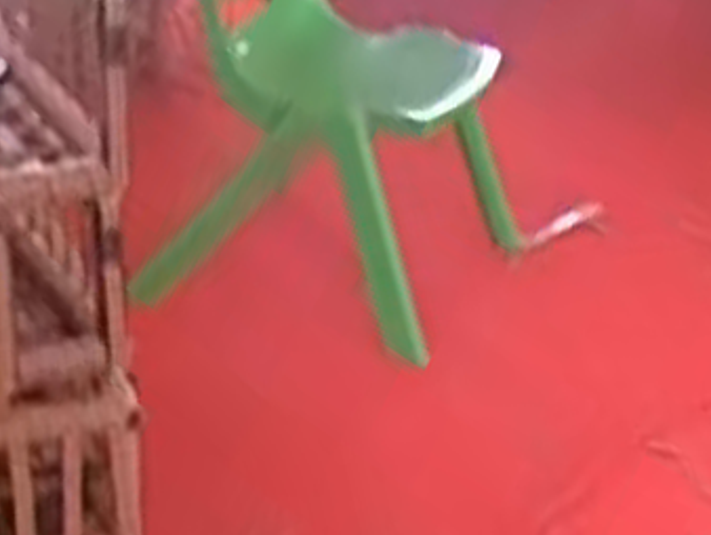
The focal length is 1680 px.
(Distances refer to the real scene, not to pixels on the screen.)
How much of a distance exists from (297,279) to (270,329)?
0.248 feet

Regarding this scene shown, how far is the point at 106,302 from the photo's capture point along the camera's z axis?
1174mm

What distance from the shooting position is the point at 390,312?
5.889ft

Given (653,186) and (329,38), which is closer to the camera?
(329,38)

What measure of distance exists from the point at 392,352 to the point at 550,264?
396 mm

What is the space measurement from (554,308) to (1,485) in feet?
3.29

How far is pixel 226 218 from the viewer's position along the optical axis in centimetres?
200.7

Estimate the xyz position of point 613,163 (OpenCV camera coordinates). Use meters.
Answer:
(0.371, -0.150, 2.422)

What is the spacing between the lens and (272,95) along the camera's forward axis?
1.98 meters

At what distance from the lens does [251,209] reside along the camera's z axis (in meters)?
1.97

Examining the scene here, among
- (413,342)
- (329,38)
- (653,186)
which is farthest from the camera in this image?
(653,186)

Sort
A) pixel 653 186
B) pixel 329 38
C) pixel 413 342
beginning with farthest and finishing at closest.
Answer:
pixel 653 186 → pixel 329 38 → pixel 413 342

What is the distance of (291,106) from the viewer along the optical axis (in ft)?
6.46

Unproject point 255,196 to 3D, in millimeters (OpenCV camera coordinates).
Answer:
(-117, -83, 1980)

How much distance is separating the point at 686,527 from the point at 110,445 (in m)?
0.65

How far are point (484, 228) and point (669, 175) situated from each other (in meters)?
0.36

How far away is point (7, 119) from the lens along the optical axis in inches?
47.63

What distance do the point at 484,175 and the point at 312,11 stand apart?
0.30 metres

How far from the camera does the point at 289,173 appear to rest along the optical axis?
195.9cm

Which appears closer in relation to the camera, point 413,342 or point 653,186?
point 413,342

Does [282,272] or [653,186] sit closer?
[282,272]

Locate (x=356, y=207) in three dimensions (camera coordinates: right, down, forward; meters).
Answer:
(0.001, -0.065, 1.818)

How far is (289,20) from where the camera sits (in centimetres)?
207.6
